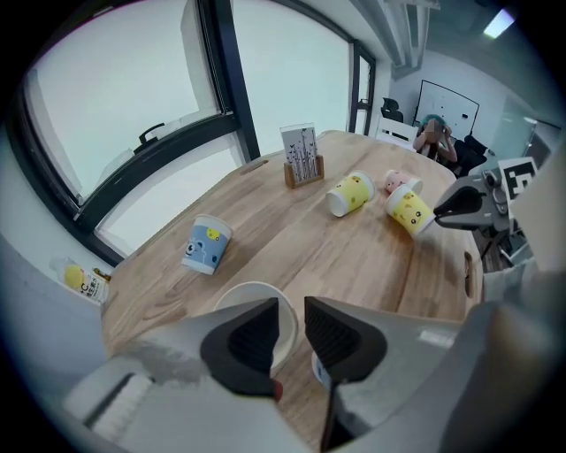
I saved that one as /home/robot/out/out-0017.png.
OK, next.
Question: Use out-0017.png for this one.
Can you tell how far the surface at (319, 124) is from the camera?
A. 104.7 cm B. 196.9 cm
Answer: A

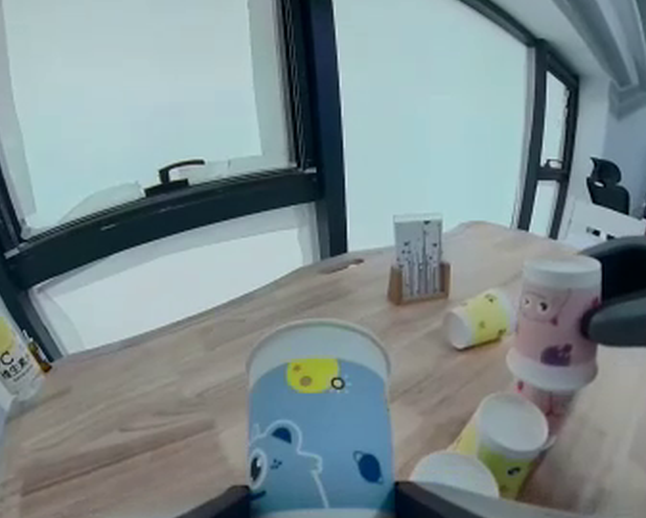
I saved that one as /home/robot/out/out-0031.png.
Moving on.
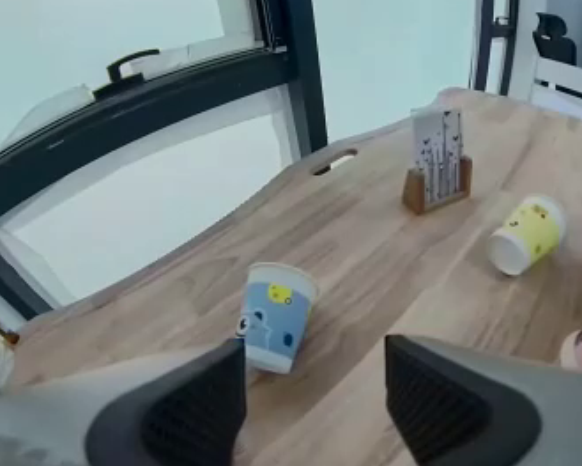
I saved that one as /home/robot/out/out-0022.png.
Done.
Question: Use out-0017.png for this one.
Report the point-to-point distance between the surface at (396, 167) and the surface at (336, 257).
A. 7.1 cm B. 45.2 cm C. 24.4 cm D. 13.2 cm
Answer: B

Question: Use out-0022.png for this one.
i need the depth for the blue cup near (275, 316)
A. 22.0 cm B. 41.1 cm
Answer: A

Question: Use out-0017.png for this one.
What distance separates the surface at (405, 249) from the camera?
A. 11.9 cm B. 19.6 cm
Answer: B

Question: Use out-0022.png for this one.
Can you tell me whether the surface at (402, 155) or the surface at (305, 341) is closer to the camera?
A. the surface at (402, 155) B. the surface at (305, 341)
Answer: B

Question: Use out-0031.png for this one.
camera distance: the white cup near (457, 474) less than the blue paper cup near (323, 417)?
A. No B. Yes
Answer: A

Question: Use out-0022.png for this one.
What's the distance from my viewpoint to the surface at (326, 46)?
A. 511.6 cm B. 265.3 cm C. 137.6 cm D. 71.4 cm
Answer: D

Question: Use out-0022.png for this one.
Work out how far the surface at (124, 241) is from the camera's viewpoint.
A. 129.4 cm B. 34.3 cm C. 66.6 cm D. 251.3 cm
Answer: C

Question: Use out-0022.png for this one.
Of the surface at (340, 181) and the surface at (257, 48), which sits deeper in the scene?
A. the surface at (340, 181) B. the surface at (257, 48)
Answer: B

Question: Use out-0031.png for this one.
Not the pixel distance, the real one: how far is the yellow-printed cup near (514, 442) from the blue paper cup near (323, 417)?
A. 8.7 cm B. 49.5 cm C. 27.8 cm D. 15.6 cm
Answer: D

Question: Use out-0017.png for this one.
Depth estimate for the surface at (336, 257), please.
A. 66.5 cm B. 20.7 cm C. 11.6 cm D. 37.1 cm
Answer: B

